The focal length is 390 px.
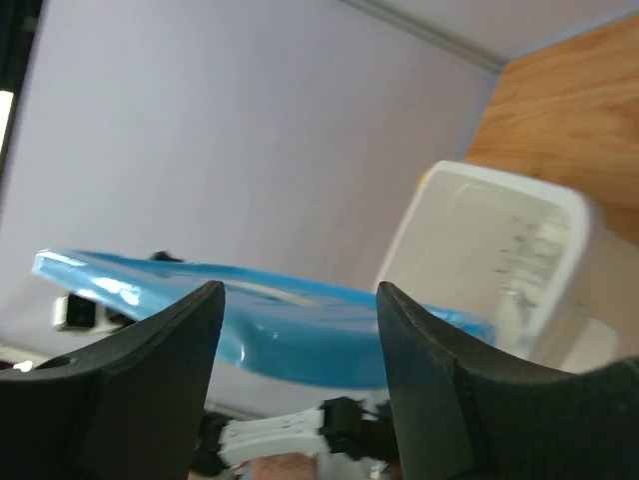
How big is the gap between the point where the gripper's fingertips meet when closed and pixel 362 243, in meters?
0.797

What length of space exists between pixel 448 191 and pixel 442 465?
19.86 inches

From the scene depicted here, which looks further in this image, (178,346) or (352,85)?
(352,85)

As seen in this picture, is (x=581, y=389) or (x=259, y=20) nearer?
(x=581, y=389)

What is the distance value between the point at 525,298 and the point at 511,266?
56 millimetres

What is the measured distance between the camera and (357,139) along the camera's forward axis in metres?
0.880

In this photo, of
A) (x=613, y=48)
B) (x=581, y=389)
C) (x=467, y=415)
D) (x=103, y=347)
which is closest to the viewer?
(x=581, y=389)

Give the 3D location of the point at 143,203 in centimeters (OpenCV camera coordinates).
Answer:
(-39.3, -7.7, 87.7)

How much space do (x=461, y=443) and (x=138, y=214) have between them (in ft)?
3.045

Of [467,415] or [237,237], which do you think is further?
[237,237]

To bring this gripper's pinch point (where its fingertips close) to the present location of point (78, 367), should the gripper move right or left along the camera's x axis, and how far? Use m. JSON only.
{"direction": "left", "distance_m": 0.035}

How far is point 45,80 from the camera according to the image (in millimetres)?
805

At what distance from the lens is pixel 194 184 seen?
876 millimetres

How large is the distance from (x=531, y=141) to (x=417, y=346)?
26.51 inches

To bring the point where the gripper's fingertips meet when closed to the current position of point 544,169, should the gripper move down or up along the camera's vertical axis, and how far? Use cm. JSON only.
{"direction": "up", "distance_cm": 12.3}

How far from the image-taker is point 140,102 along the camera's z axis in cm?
82.8

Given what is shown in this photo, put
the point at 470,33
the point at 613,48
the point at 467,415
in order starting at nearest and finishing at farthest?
the point at 467,415 → the point at 613,48 → the point at 470,33

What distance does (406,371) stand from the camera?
0.101 meters

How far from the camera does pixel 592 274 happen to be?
0.260 m

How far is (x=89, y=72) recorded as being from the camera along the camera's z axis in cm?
80.7

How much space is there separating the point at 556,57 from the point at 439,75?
0.250 m

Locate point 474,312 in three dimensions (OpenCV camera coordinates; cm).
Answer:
(24.0, 11.4, 58.7)

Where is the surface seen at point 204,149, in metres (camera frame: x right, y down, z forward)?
(-0.249, -0.195, 0.861)

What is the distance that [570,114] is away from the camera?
0.573 m

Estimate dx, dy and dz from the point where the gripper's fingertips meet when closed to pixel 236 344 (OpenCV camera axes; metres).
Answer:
(-0.026, 0.023, 0.006)

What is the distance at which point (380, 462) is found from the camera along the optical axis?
0.721 metres

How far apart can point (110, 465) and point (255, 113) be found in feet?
2.781
